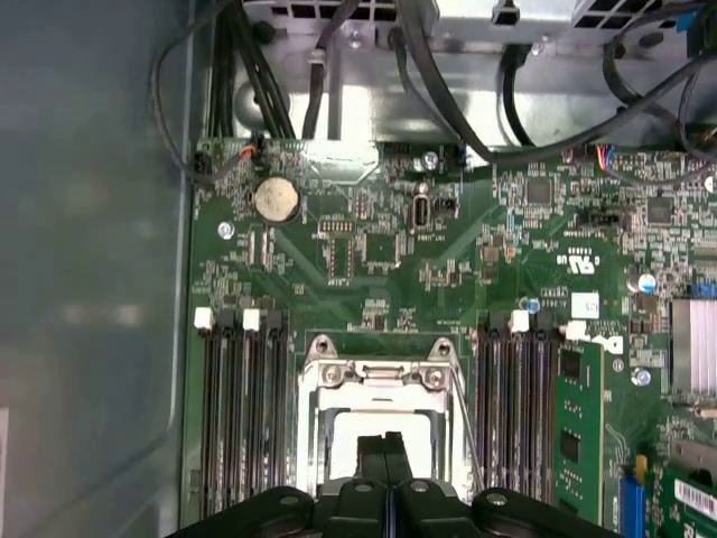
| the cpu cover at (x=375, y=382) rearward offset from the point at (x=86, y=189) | 6.7 centimetres |
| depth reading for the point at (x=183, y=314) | 20.1 centimetres |
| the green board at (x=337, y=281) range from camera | 20.6 centimetres |
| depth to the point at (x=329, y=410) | 19.8 centimetres |
